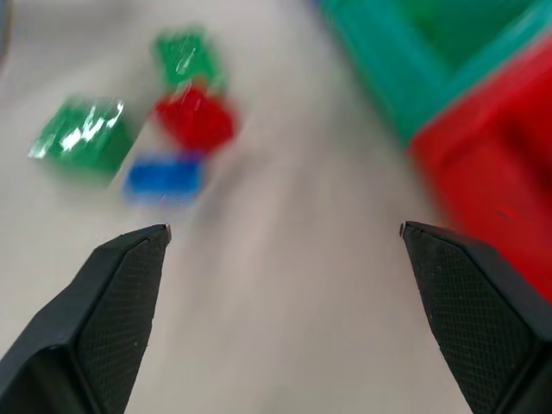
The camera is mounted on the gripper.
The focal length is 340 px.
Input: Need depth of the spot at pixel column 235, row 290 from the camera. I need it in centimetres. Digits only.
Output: 14.3
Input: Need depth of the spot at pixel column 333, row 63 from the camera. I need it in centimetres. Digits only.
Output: 22.3
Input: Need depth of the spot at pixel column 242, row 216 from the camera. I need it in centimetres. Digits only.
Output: 16.4
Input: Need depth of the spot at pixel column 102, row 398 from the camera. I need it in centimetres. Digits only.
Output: 6.2
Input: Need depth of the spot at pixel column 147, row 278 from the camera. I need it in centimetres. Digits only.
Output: 8.4
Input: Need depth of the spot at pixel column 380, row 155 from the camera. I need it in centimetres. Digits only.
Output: 17.9
